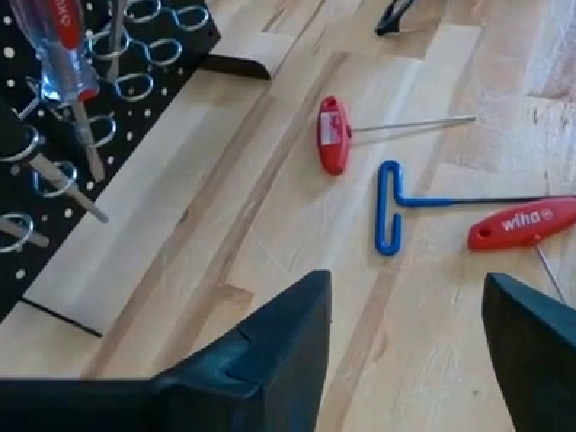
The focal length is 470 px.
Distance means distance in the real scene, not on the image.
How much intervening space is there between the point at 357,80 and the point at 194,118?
0.150 metres

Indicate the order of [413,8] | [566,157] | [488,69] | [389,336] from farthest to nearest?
[413,8], [488,69], [566,157], [389,336]

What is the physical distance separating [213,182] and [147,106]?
80 mm

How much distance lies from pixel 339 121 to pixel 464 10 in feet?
0.595

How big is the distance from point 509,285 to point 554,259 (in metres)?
0.226

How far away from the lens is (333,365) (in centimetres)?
28.3

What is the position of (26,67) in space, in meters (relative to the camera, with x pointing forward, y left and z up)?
(0.309, 0.158, 0.091)

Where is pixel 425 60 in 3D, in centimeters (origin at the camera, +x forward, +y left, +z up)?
(40.3, -12.2, 13.8)

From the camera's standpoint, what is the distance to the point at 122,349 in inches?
12.98

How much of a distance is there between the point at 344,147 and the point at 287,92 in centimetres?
9.9

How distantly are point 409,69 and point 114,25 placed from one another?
0.771 ft

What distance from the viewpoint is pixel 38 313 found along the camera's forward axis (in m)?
0.364

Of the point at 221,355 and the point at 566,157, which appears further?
the point at 566,157

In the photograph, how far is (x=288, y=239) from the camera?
341 mm

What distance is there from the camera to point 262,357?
6.8cm

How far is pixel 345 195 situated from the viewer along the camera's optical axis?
347 mm

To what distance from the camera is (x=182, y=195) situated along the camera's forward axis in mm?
390

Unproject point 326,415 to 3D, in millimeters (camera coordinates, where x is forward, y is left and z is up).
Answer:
(269, -23, -114)

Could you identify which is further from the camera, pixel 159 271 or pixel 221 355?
pixel 159 271

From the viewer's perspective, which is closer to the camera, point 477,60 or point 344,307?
point 344,307

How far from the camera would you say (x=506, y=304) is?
0.276 ft

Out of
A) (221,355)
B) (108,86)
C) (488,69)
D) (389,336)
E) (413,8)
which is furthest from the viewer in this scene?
(413,8)

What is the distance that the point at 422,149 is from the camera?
1.154 feet
